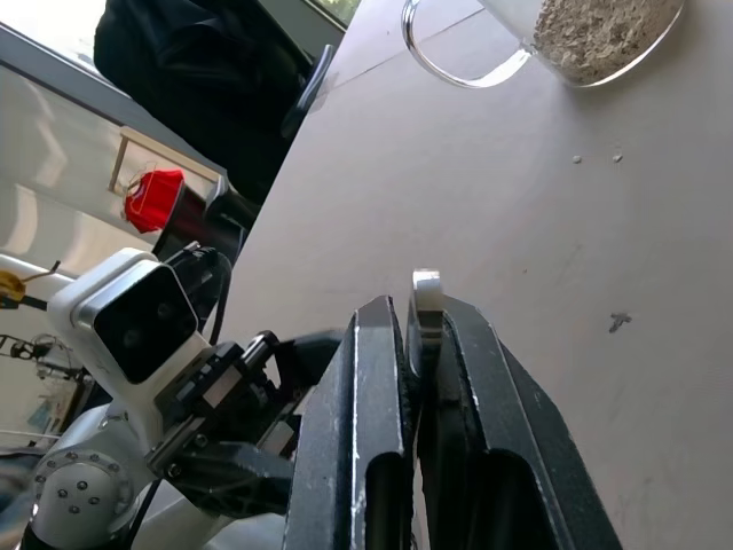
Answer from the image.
Is the surface at <664, 363> farther from the camera than the surface at <545, 76>, or is it the other way around? The surface at <545, 76>
Calculate the distance from the surface at <99, 47> to the surface at <288, 62>. 41.5 cm
quick check: the surface at <99, 47> or the surface at <462, 249> closer to cam? The surface at <462, 249>
I want to know how far the surface at <288, 62> is from the camera. 101.2 cm
what is distance between the surface at <462, 249> and the surface at <68, 342> 19.1 cm
